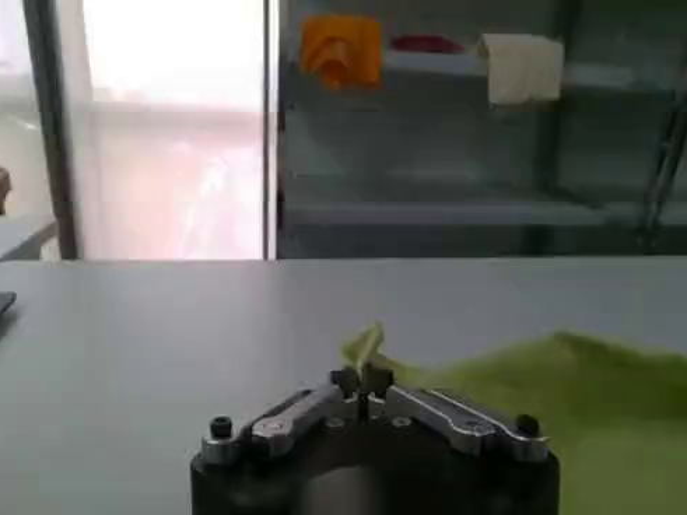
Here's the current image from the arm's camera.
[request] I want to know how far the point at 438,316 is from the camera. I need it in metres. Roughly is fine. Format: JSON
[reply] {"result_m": 0.45}
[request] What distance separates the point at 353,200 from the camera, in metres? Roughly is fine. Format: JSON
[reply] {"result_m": 1.20}
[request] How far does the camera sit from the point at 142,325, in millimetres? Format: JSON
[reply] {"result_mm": 398}
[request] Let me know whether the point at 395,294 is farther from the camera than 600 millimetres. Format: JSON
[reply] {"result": false}
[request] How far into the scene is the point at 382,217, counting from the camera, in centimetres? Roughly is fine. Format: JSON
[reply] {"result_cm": 115}
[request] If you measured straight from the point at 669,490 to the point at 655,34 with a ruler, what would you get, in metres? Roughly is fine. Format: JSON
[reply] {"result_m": 1.76}
